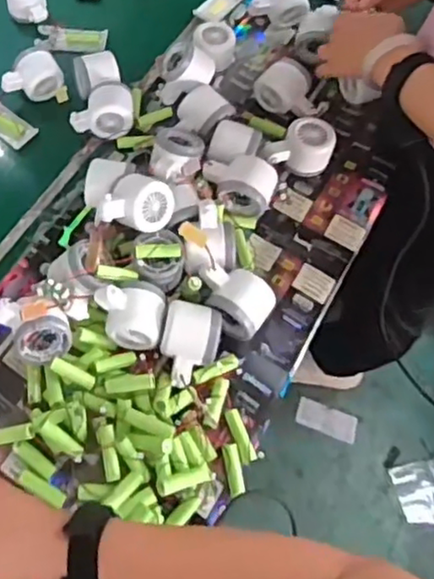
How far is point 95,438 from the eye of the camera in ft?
2.092

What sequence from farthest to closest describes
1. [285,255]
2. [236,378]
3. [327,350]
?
[327,350]
[285,255]
[236,378]

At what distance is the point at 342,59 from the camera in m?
0.754

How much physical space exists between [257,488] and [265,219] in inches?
30.60

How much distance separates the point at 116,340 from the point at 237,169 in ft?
0.796

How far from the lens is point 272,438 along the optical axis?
4.653 ft

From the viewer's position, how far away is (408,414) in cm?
144.7

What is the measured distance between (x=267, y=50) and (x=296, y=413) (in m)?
0.804

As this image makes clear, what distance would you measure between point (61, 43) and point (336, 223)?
458 millimetres

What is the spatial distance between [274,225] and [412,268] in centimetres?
24.4

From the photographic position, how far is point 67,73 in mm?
803

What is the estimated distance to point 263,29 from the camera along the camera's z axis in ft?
2.892

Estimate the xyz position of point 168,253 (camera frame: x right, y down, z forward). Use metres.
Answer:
(-0.054, -0.042, 0.674)

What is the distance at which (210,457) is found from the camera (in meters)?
0.651

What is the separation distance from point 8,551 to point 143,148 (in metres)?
0.487

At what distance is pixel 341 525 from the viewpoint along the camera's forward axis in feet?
4.531

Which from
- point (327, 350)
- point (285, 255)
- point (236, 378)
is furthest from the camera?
point (327, 350)

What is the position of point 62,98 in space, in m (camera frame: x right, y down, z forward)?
(-0.212, -0.263, 0.803)

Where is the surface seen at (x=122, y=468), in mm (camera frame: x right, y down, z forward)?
(-94, 163, 627)

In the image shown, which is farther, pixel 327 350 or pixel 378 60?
pixel 327 350

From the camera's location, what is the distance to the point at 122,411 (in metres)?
0.638
